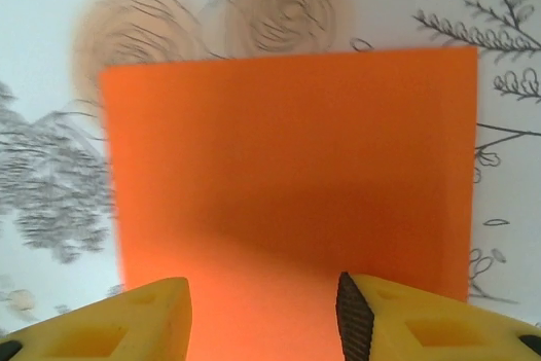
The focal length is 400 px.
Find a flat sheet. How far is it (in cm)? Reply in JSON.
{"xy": [290, 161], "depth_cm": 10.1}
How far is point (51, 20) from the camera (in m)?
0.113
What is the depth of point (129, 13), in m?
0.106
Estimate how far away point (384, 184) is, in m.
0.095
